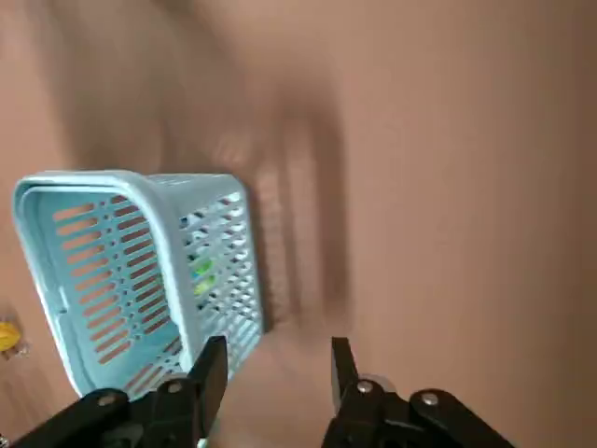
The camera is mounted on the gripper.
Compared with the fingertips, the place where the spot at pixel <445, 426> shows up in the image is lower.
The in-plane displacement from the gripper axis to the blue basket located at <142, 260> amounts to 22.7 centimeters left and 4.2 centimeters down.
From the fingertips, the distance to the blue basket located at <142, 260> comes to 44.2 centimeters.
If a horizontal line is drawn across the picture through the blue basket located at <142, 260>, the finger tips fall below it.
